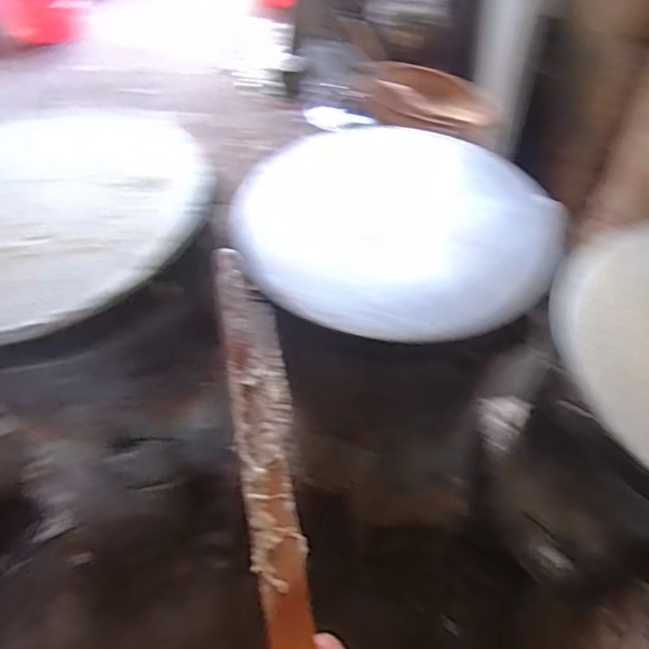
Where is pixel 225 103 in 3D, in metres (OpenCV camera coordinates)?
(-0.372, -0.872, 2.162)

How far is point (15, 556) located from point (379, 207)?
106.8 cm

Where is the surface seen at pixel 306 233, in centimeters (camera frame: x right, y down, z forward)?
(-1.8, -11.5, 68.3)

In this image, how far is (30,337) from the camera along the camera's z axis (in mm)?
591

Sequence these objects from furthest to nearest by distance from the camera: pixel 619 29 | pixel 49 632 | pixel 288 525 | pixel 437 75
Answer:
pixel 437 75, pixel 49 632, pixel 619 29, pixel 288 525

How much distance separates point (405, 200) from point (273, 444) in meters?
0.447

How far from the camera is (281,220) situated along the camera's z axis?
2.227ft

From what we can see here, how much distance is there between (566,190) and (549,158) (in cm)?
8.6

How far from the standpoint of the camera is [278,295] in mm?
621

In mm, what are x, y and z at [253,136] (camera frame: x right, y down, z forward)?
(-251, -710, 2053)

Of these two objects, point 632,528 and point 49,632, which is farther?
point 49,632

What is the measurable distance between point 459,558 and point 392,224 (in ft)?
2.449

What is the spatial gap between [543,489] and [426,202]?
0.427 metres

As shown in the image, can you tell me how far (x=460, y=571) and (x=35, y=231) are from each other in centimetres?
95.1

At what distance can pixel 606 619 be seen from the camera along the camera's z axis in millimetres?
619

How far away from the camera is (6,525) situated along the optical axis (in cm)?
124.9

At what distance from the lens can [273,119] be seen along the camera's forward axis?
2199 mm

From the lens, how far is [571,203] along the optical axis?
3.857ft

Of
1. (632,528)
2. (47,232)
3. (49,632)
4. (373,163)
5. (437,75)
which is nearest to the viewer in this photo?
(632,528)

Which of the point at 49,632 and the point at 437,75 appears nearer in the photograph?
the point at 49,632

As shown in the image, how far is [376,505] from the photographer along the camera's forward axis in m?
0.993

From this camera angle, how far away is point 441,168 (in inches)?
29.01
